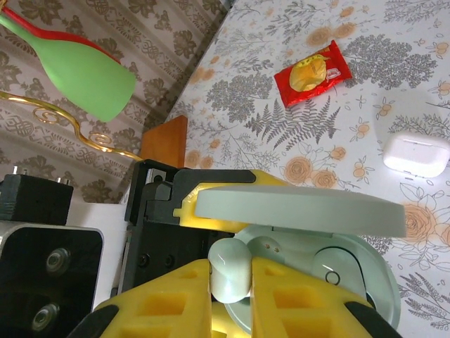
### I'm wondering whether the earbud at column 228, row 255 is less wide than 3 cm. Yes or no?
Yes.

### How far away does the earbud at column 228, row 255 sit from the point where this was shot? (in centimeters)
8.4 cm.

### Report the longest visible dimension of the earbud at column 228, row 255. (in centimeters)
1.9 cm.

